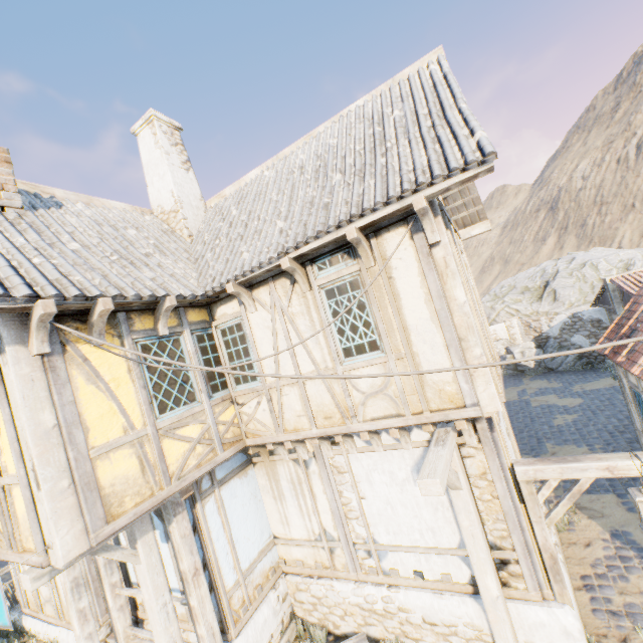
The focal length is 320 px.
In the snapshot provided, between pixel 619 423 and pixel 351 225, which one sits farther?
pixel 619 423

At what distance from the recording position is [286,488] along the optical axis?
22.1ft

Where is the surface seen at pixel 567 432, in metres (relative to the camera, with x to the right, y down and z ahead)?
(8.50, 3.84, 11.12)

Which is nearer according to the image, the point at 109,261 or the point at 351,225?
the point at 351,225

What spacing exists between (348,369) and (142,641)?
6.98 meters

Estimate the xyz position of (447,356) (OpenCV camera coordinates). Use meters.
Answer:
(1.74, 0.48, 4.44)

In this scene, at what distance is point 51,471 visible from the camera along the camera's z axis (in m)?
3.76

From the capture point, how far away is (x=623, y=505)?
7277 millimetres

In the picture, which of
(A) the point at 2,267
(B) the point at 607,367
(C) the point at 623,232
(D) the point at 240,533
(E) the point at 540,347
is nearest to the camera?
(A) the point at 2,267

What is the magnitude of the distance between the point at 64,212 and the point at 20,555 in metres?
5.53

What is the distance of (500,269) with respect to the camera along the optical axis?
210 feet

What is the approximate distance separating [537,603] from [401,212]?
5975mm

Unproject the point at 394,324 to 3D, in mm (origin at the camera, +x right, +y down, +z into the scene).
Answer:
(1074, 37, 4738)

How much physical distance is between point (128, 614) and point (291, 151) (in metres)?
10.6

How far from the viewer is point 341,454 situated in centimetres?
601

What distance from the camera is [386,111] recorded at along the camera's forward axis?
5.80 metres

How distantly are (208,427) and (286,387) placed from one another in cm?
155

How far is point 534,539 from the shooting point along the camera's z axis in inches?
195

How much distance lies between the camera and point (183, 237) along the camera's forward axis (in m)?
7.98

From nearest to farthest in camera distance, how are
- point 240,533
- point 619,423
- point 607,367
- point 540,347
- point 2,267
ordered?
1. point 2,267
2. point 240,533
3. point 619,423
4. point 607,367
5. point 540,347

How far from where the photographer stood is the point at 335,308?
5.16 metres

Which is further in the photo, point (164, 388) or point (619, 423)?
point (619, 423)

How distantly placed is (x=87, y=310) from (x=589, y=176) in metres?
70.5
